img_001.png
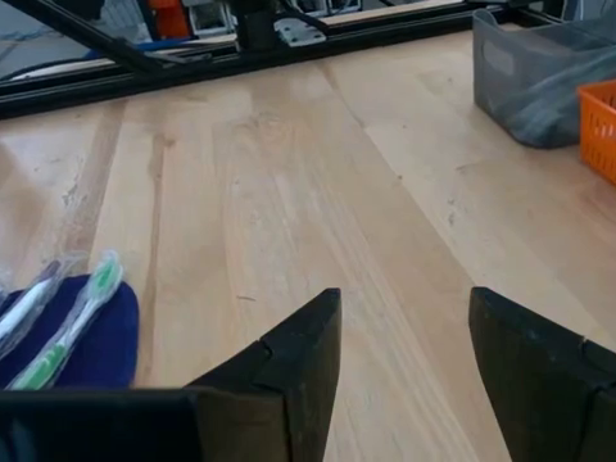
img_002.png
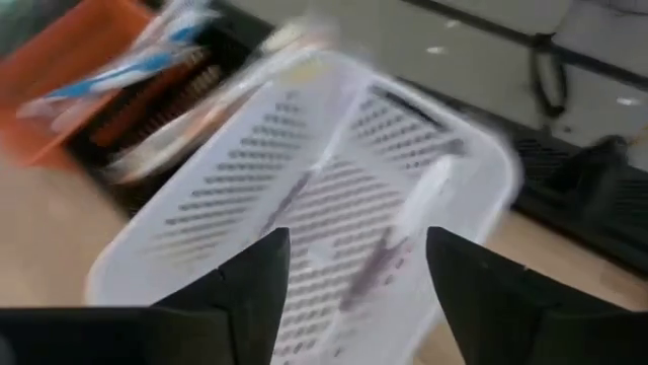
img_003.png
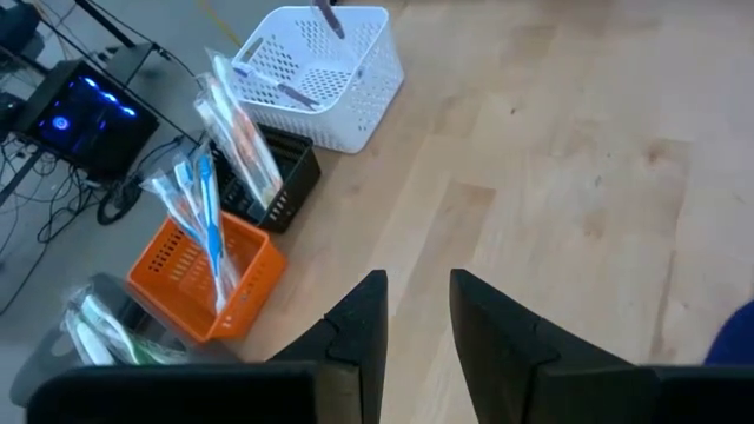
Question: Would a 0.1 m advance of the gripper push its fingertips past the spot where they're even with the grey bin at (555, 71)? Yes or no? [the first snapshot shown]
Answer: no

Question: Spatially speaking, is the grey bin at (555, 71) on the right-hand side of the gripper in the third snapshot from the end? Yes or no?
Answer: yes

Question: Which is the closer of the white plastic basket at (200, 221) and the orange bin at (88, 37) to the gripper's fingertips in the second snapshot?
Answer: the white plastic basket

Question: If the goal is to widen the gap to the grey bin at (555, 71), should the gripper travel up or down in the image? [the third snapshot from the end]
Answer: down

